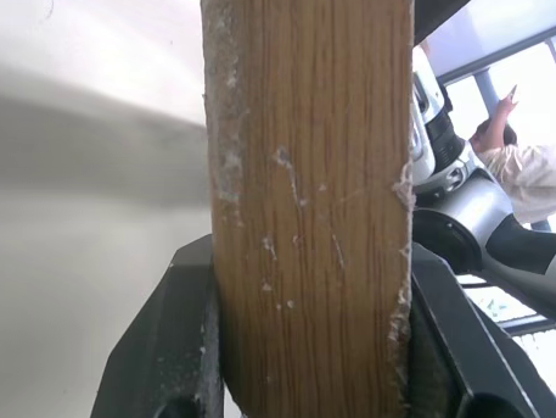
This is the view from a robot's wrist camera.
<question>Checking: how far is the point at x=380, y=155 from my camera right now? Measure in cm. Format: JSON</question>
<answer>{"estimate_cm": 6.5}</answer>
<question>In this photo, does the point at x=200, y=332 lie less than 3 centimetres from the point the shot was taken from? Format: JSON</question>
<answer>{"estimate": false}</answer>
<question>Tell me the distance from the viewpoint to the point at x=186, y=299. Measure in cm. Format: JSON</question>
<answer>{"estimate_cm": 6.7}</answer>
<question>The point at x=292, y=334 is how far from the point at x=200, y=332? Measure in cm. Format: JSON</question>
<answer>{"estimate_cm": 1.4}</answer>
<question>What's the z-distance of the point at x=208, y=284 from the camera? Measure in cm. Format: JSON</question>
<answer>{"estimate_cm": 7.0}</answer>
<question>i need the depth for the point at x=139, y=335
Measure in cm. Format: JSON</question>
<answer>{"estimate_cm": 6.1}</answer>
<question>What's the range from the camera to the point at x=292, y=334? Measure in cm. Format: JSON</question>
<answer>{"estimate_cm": 6.7}</answer>
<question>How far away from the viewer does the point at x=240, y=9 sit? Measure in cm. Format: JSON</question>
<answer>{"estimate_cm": 6.3}</answer>
